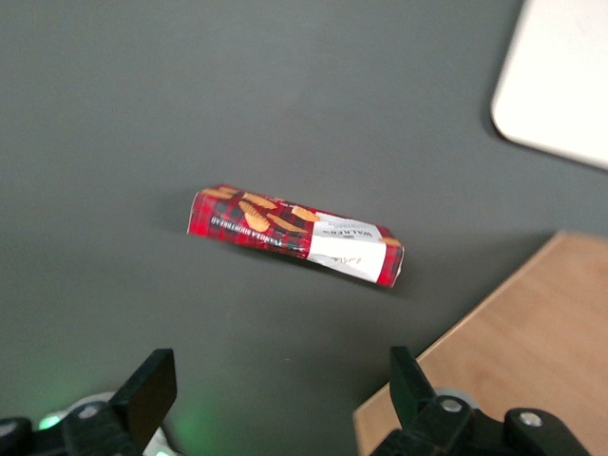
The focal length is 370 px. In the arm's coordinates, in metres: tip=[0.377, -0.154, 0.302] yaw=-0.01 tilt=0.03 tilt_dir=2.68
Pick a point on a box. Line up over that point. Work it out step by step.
Box: pixel (294, 234)
Where the gripper would land: (297, 256)
Offset right in the picture ≈ -0.004 m
Offset up in the picture ≈ 0.020 m
Picture right, in the arm's axes = (cos(yaw), sin(yaw)) = (cos(-0.01), sin(-0.01)) = (1.000, -0.010)
Picture up, in the arm's axes = (-sin(yaw), cos(yaw)) = (0.010, 1.000)
Move = offset right × picture right + offset up × picture up = -0.004 × (1.000, -0.010) + 0.020 × (0.010, 1.000) = (-0.004, 0.020) m
New position = tip + move = (0.377, -0.154) + (-0.004, 0.020) = (0.373, -0.134) m
Length of the move = √((-0.004)² + 0.020²) = 0.02040 m
Lined up before the move (within 0.02 m)? 0.02040 ≥ 0.02, so no
